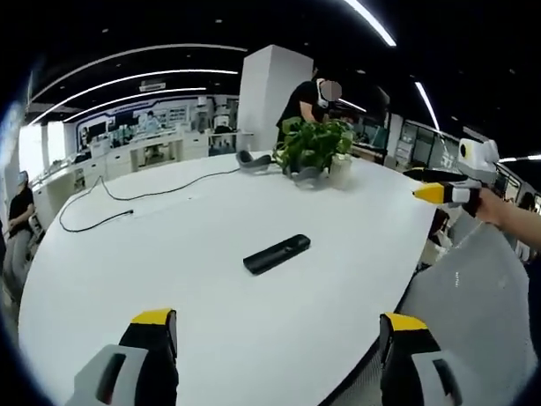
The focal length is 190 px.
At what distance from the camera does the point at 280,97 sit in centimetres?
280.5

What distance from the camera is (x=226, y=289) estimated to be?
27.0 cm

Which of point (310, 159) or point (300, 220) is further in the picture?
point (310, 159)

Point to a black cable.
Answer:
[122, 199]

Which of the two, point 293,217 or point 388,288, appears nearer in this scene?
point 388,288

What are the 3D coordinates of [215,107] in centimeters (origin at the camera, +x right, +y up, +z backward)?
(-174.8, 305.1, -513.9)

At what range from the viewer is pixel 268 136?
3012mm

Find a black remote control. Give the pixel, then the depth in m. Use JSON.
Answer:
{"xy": [276, 254], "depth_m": 0.339}

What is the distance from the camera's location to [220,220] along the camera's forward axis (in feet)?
1.483

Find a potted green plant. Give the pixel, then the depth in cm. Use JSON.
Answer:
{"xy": [311, 145], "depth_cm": 71.5}

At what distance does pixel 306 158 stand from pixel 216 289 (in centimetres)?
60.8

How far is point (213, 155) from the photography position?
2.792 metres

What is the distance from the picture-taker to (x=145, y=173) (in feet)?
2.682

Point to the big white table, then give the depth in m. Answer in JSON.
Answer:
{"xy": [166, 276], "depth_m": 0.277}

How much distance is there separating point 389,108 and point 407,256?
185.2 cm

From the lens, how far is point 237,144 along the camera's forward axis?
296.6 cm

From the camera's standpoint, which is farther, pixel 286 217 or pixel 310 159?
pixel 310 159

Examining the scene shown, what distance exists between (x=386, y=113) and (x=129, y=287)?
2230 millimetres

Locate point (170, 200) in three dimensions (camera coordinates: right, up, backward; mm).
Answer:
(-323, 15, -541)

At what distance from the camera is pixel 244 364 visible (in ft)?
0.528

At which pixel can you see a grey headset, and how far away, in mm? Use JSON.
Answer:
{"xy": [251, 158], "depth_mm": 866}

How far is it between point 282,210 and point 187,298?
34.5 centimetres
